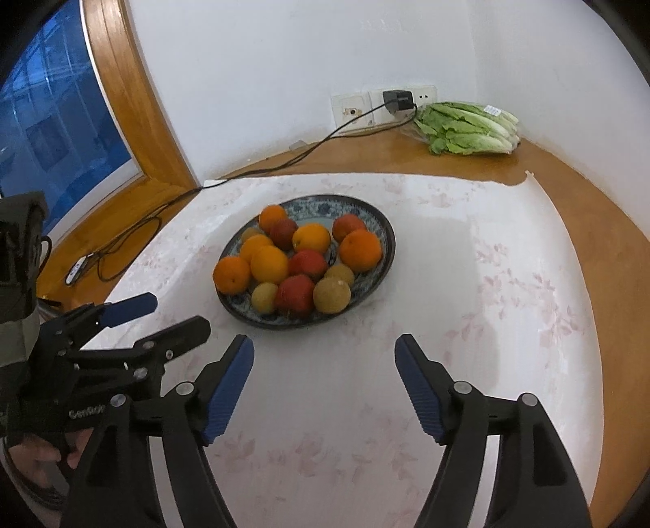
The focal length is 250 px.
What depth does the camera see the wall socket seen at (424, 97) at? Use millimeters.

458

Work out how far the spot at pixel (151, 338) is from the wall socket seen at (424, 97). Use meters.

0.665

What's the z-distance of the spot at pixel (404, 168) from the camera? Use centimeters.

34.7

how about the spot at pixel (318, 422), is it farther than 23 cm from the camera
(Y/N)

N

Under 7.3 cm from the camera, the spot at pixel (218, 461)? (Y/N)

N

